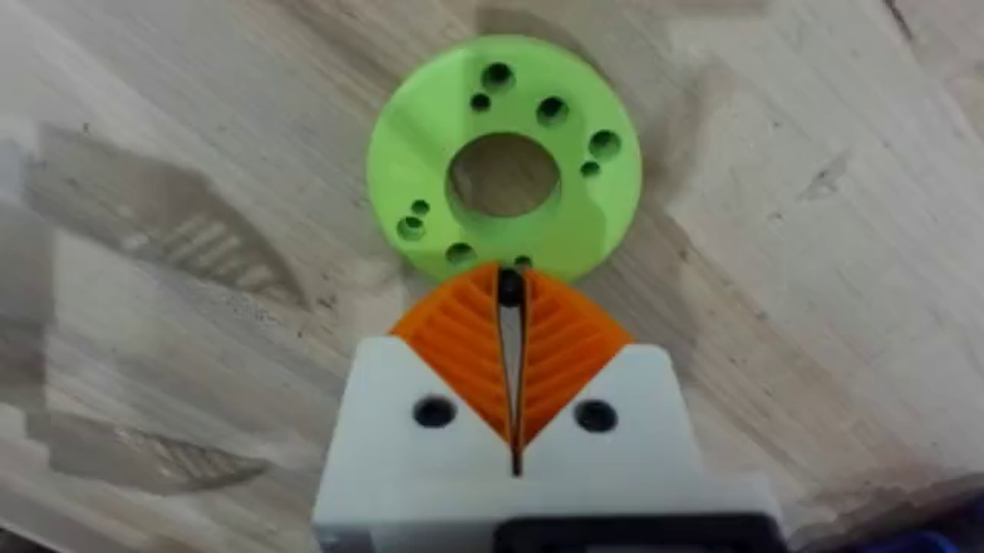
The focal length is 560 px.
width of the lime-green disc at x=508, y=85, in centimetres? 8.5 cm
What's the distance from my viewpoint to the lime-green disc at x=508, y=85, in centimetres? 16.6 cm
